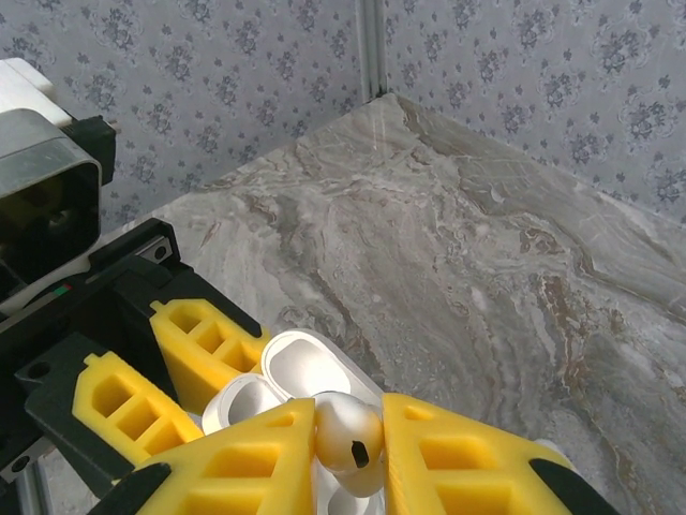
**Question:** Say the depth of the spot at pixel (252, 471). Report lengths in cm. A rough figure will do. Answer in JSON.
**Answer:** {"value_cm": 7}

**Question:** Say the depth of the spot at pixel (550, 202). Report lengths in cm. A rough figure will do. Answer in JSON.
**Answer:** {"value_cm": 56}

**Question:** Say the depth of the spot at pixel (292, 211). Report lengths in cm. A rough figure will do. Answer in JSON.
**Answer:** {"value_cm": 60}

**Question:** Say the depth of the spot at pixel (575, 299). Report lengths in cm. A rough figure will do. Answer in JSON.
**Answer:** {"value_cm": 45}

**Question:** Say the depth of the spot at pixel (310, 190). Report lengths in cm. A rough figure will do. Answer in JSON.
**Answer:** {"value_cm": 63}

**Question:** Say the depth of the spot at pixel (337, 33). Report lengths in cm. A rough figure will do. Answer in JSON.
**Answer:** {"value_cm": 75}

